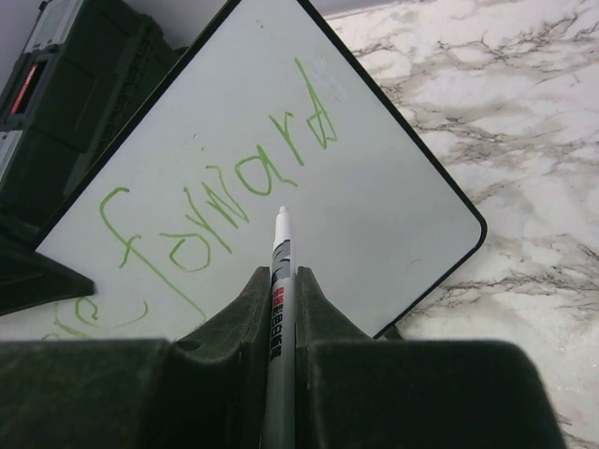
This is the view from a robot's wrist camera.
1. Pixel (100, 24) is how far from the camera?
roughly 58.1cm
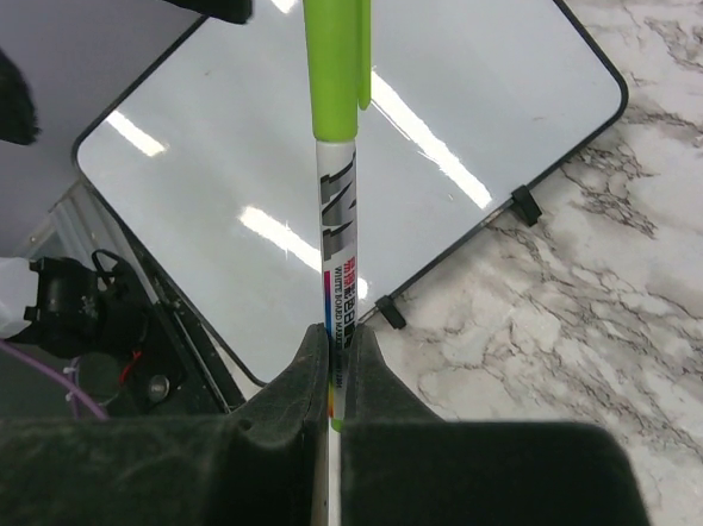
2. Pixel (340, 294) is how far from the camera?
roughly 13.3cm
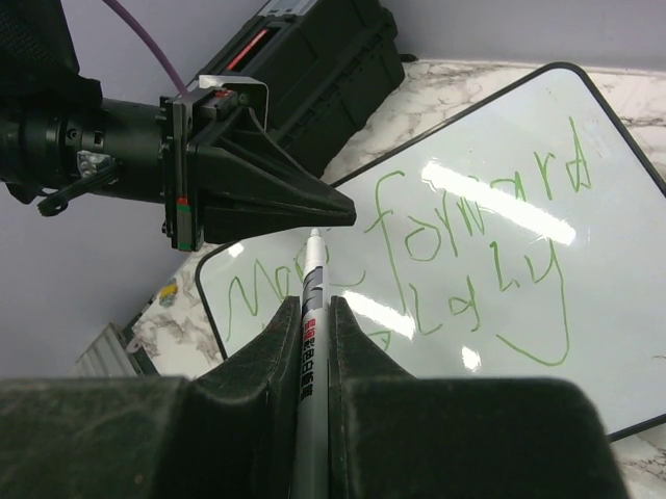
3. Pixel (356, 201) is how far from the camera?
roughly 39.4cm
